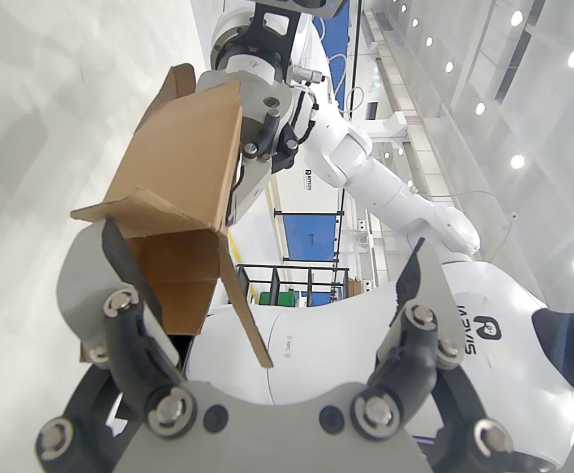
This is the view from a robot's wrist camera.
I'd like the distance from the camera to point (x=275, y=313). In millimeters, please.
561 mm.
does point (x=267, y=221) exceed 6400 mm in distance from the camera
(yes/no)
No.
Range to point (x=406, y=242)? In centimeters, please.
58 cm.
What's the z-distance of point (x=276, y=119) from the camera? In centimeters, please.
18 cm.
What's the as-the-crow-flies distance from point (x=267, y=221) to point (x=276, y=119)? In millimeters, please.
3742 mm.
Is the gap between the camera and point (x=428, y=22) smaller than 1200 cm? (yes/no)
Yes.
